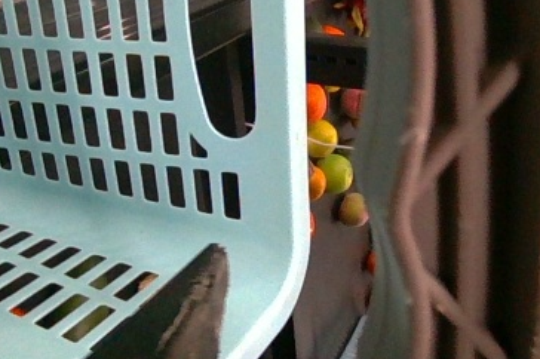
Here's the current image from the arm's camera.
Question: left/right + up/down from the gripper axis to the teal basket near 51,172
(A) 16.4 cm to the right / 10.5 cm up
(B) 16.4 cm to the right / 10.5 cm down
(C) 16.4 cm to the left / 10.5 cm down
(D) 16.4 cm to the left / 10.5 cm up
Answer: C

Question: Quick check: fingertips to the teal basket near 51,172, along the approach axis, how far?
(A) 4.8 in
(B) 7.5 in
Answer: B

